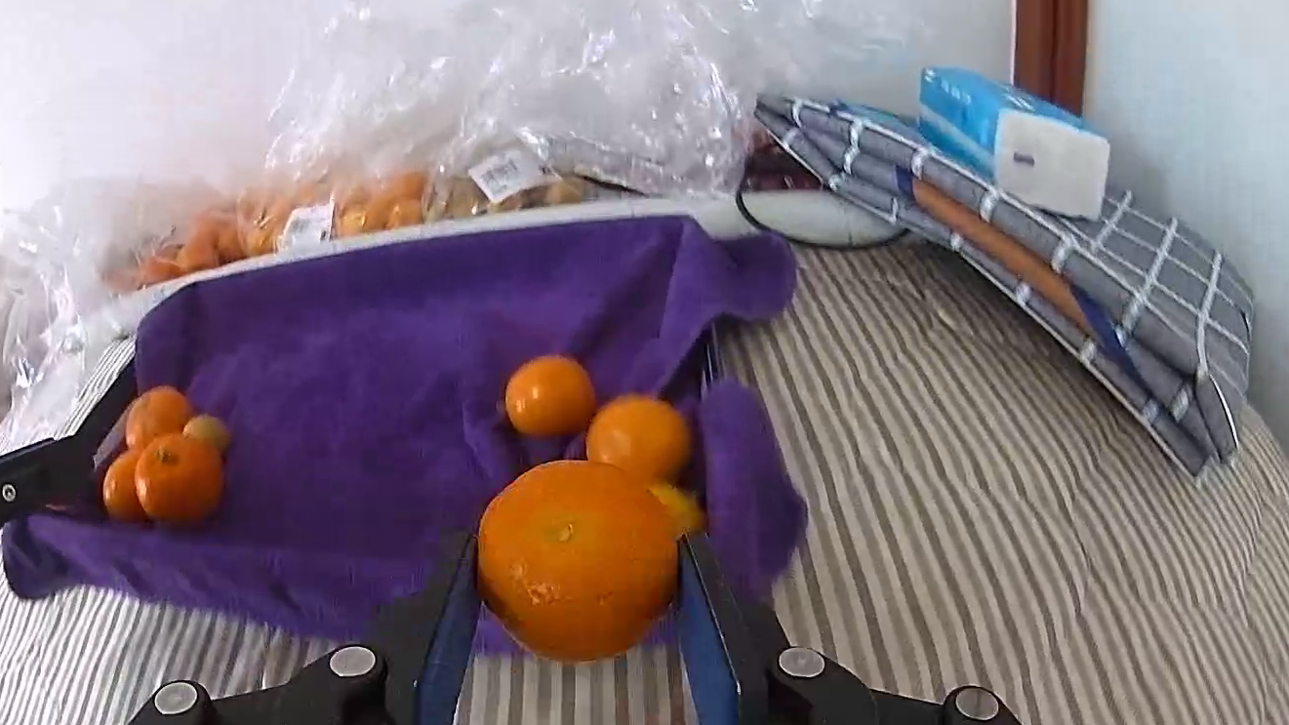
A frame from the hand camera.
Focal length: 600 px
Is the orange at <578, 551> down or up from the purple towel at <356, 376> as it appears in the image?
Down.
Hey, can you tell me if the orange at <578, 551> is narrower than 2 centimeters? (yes/no)
No.
Which direction, right or left, would a robot push the orange at <578, 551> to get it to the purple towel at <356, 376>?
Left.
